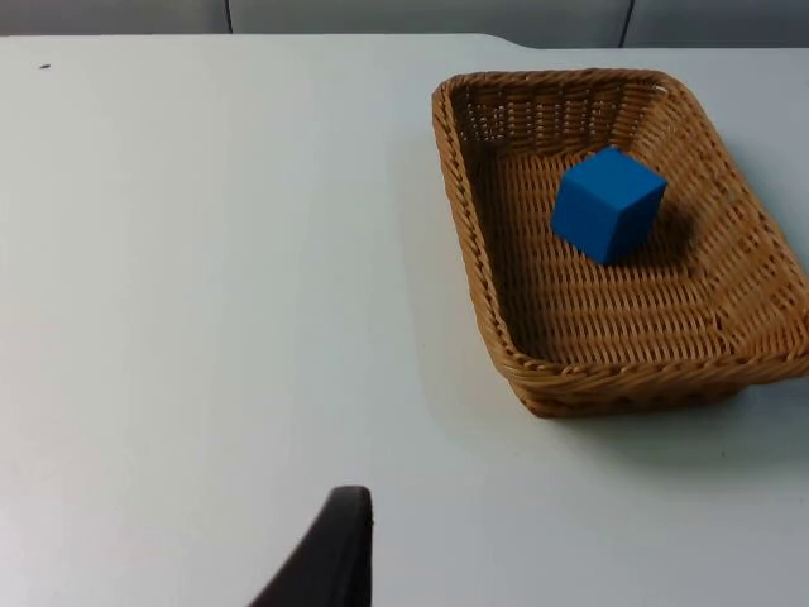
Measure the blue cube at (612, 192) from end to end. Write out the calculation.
Actual size ≈ 7.1 cm
Edge pixels: (579, 249), (633, 159)
Size in the image = √((633 − 579)² + (249 − 159)²) = 105 px
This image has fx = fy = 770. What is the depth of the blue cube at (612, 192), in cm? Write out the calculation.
Depth = focal length × actual size ÷ size in the image = 770 × 7.1 ÷ 105 = 52.1 cm
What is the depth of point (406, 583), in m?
0.41
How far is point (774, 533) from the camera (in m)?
0.43
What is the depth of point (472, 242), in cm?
48.2
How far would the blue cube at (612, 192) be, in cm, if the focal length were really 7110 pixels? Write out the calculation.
Depth = focal length × actual size ÷ size in the image = 7110 × 7.1 ÷ 105 = 480.8 cm
